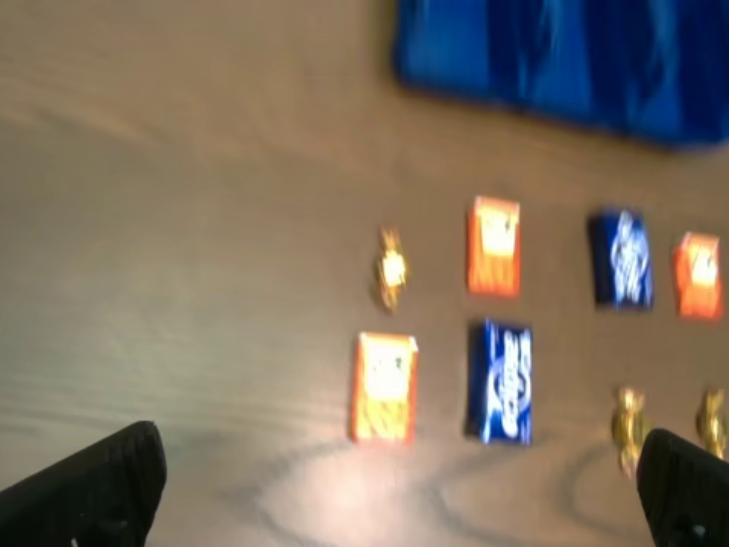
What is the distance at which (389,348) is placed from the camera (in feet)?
1.079

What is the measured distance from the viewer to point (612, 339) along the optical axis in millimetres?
378

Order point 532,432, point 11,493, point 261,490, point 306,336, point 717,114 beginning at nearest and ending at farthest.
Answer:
point 11,493
point 261,490
point 306,336
point 532,432
point 717,114

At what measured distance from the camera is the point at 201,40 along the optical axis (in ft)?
1.163

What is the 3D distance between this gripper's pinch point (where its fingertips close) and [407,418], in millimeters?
232

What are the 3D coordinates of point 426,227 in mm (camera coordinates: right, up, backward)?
(46, 34, -361)

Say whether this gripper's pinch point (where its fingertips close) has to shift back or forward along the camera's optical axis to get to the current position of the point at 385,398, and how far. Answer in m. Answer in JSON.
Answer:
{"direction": "forward", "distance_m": 0.223}

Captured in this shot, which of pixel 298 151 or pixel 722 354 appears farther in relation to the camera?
pixel 722 354

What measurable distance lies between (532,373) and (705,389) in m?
0.166

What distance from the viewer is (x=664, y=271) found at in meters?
0.410

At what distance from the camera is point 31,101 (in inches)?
12.32

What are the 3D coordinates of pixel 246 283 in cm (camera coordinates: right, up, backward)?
(-7.4, -0.6, -31.7)

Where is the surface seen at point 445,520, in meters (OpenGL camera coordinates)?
(0.052, -0.157, -0.309)

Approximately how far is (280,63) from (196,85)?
0.063m

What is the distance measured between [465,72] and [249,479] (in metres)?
0.323

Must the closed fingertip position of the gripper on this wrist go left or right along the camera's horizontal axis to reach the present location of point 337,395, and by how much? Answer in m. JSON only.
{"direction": "left", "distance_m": 0.022}

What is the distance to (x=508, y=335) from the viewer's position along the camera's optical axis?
0.340m

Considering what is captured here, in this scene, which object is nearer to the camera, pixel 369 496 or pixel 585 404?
pixel 369 496

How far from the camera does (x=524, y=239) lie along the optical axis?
1.249ft

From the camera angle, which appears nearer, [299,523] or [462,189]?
[299,523]

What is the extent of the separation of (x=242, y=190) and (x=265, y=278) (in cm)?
6.2

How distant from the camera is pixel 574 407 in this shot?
0.353 metres

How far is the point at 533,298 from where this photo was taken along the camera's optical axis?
1.209 ft

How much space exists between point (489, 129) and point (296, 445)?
28.3 centimetres

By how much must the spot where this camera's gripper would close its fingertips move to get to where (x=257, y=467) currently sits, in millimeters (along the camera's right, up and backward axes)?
(-67, -77, -194)

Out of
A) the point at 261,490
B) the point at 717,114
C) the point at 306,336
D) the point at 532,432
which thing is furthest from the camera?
the point at 717,114

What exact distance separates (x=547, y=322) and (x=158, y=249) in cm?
27.6
